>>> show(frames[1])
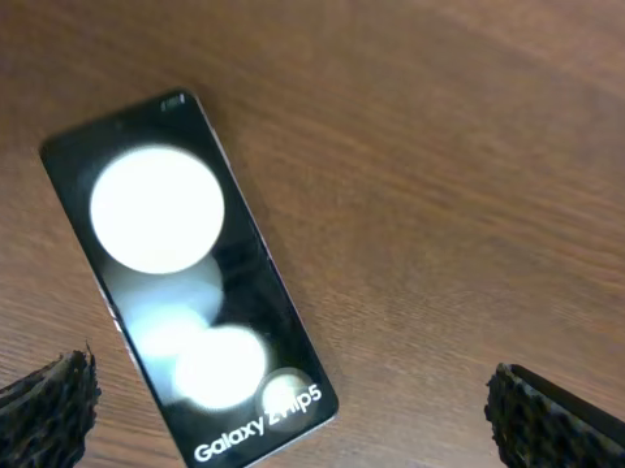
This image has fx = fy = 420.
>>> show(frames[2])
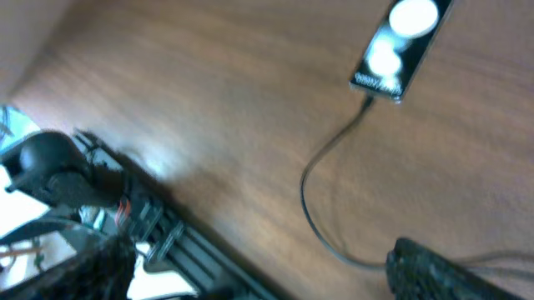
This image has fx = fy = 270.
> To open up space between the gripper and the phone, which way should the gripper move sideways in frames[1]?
right
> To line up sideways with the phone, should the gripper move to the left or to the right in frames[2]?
right
